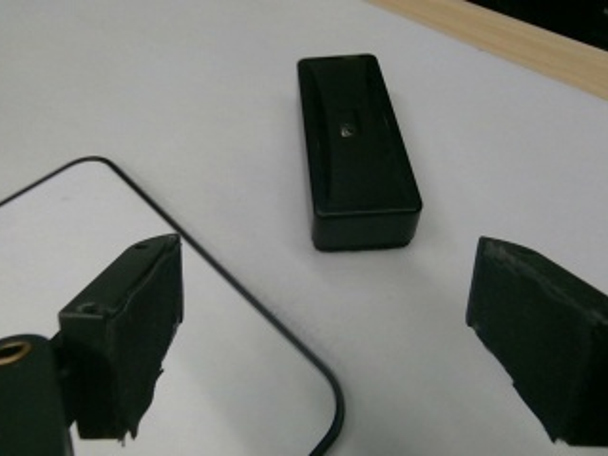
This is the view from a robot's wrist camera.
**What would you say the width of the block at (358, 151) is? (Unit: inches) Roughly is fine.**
2

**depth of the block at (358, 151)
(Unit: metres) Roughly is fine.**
0.20

